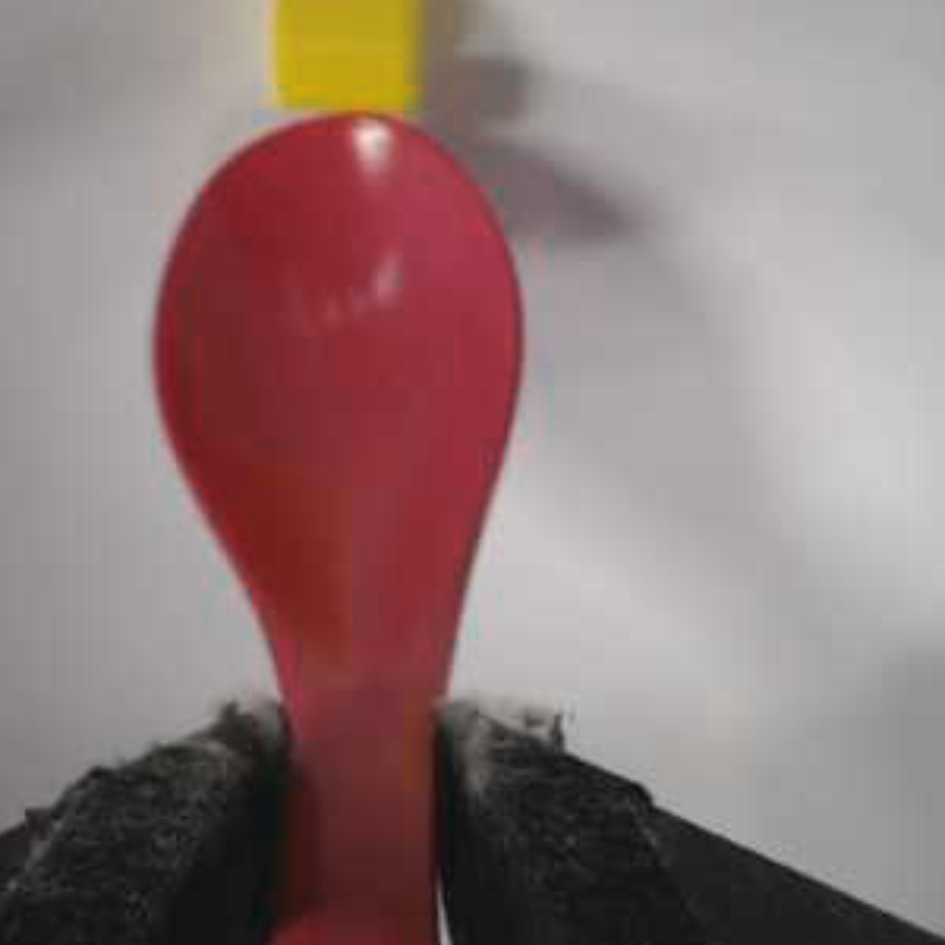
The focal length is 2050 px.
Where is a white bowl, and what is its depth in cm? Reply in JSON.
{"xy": [839, 552], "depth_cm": 21.5}
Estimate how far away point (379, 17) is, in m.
0.20
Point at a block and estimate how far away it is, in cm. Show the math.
Location: (351, 26)
Edge pixels: (275, 42), (420, 42)
Span in the image = 420 − 275 = 145 px
Physical span ≈ 1.5 cm
Depth = focal length × physical span / span in the image = 2050 × 1.5 / 145 = 21.2 cm
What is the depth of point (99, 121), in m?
0.22
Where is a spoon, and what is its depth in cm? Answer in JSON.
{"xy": [281, 395], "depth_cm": 17.5}
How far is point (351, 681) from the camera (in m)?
0.16
